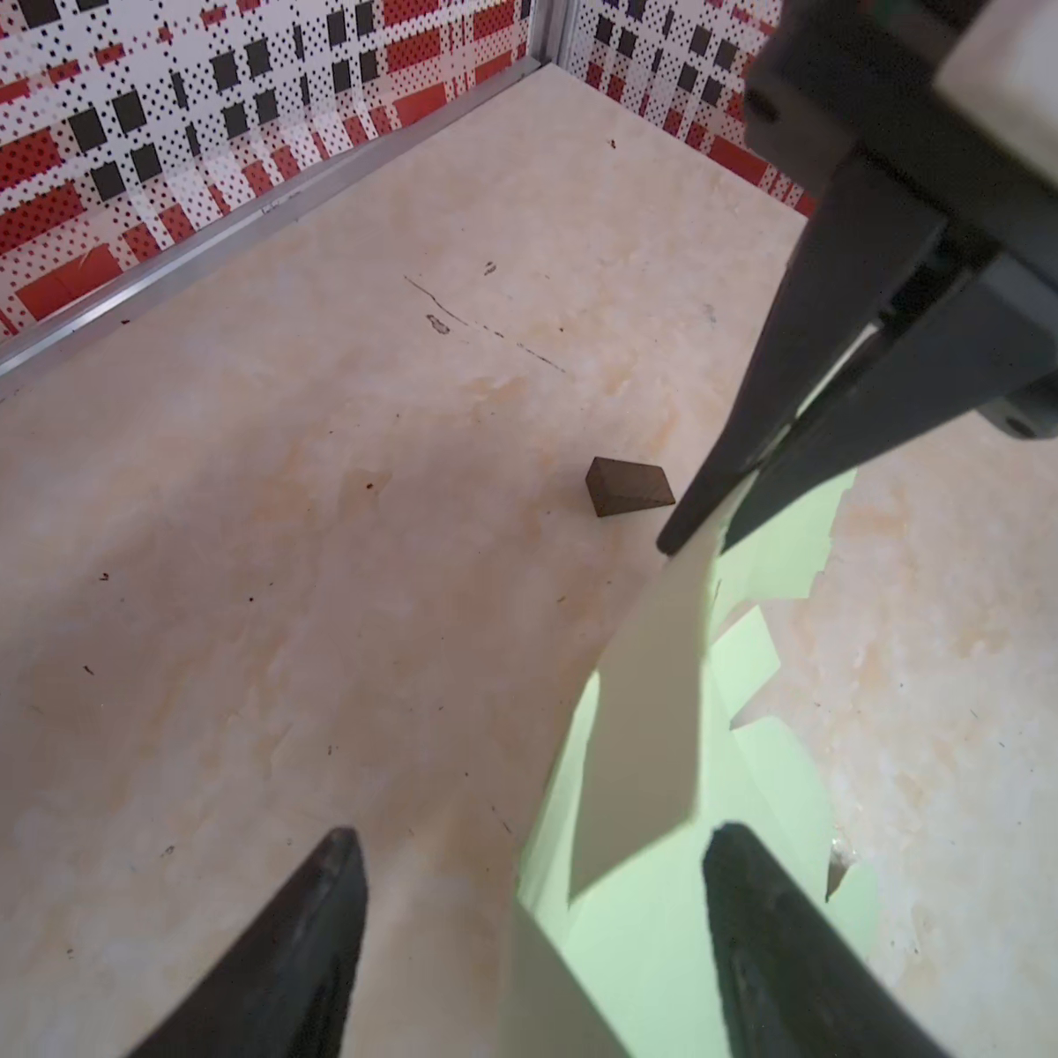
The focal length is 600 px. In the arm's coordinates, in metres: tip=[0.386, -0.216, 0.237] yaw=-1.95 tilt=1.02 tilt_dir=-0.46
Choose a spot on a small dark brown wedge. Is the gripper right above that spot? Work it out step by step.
Small dark brown wedge: pixel (629, 488)
Going straight down, the gripper lands at: (467, 901)
Offset right in the image ≈ 0.095 m
Offset up in the image ≈ 0.219 m
Image right, in the arm's axes = (cos(yaw), sin(yaw)) = (cos(-1.95), sin(-1.95)) = (-0.370, -0.929)
Image up, in the arm's axes = (-sin(yaw), cos(yaw)) = (0.929, -0.370)
Move = offset right * image right + offset up * image up = 0.095 * (-0.370, -0.929) + 0.219 * (0.929, -0.370) = (0.168, -0.169) m
Target = tip + move = (0.386, -0.216) + (0.168, -0.169) = (0.554, -0.385) m
Length of the move = sqrt(0.168^2 + (-0.169)^2) = 0.238 m
Lined up (within 0.02 m)? 0.238 >= 0.02, so no
